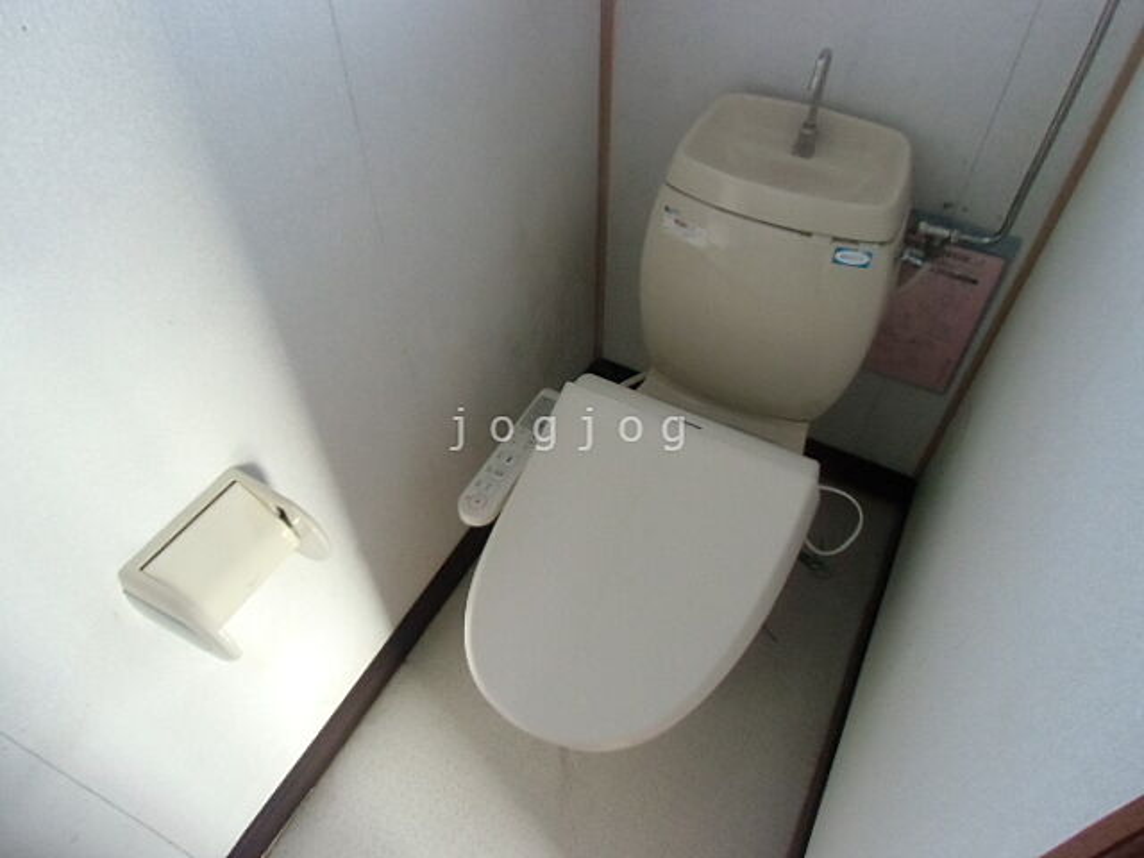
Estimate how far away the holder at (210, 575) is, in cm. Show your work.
Endpoints: (277, 492), (163, 624)
True size: about 17.9 cm
Apparent size = sqrt((277 - 163)^2 + (624 - 492)^2) = 174 px
Focal length: about 790 px
Distance = focal length * true size / apparent size = 790 * 17.9 / 174 = 81.3 cm
